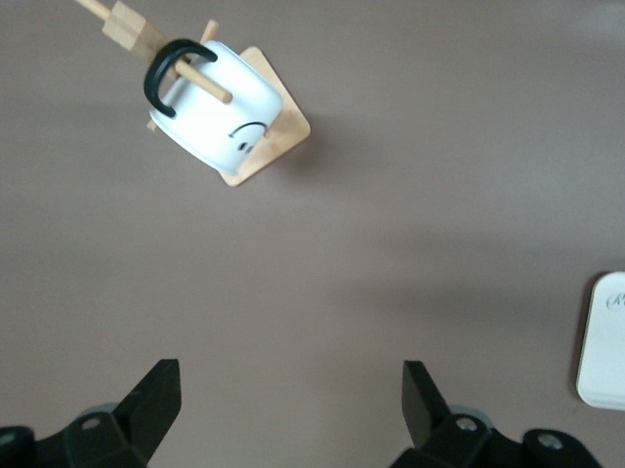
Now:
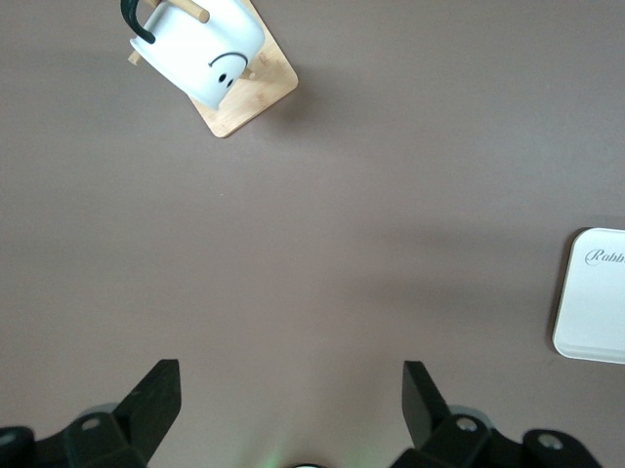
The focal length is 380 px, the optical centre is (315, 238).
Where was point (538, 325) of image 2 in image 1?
[560, 371]
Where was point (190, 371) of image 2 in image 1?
[203, 420]
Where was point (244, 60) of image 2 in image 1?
[263, 128]
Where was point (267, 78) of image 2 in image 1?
[279, 128]
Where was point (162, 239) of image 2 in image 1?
[175, 286]
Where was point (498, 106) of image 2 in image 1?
[511, 151]
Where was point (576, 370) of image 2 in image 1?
[603, 418]
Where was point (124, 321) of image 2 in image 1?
[136, 369]
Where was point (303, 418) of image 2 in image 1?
out of view
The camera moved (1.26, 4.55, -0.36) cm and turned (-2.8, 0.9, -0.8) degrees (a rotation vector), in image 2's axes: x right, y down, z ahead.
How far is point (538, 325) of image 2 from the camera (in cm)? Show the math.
Same point in image 1: (560, 371)
Lens distortion: small
Without the rotation = (560, 371) rotated by (2.8, -0.9, 0.8) degrees = (546, 353)
Shift in y = 353 - 325 = 28 px
Pixels from centre = 353 - 238 = 115 px
Depth = (focal length * move down - pixels from centre * move ahead) / shift = (380 * 4.55 - 115 * (-0.36)) / 28 = (1729 - (-41.4)) / 28 = 1770.4 / 28 = 63.2 cm
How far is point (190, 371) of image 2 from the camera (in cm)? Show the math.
Same point in image 1: (203, 420)
Lens distortion: small
Without the rotation = (203, 420) rotated by (2.8, -0.9, 0.8) degrees = (197, 397)
Shift in y = 397 - 371 = 26 px
Pixels from centre = 397 - 238 = 159 px
Depth = (focal length * move down - pixels from centre * move ahead) / shift = (380 * 4.55 - 159 * (-0.36)) / 26 = (1729 - (-57.24)) / 26 = 1786.24 / 26 = 68.7 cm
